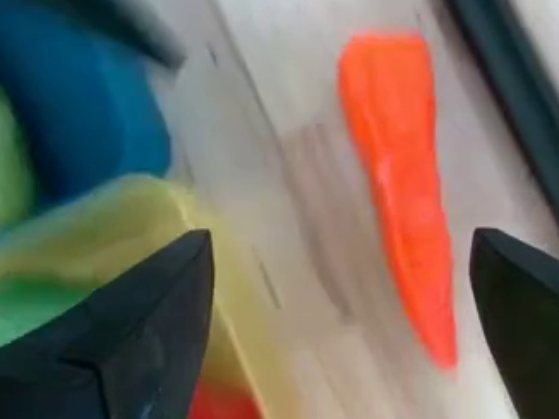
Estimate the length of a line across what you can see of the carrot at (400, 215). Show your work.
Physical size ~ 12.2 cm
Endpoints: (381, 33), (412, 327)
Apparent size = sqrt((412 - 381)**2 + (327 - 33)**2) = 296 px
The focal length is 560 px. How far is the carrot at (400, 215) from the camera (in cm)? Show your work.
Depth = focal length * physical size / apparent size = 560 * 12.2 / 296 = 23.1 cm
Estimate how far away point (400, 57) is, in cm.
22.2
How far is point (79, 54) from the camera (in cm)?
28.2
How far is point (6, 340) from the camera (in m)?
0.195
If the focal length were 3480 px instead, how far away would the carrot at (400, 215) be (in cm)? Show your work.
Depth = focal length * physical size / apparent size = 3480 * 12.2 / 296 = 143.4 cm
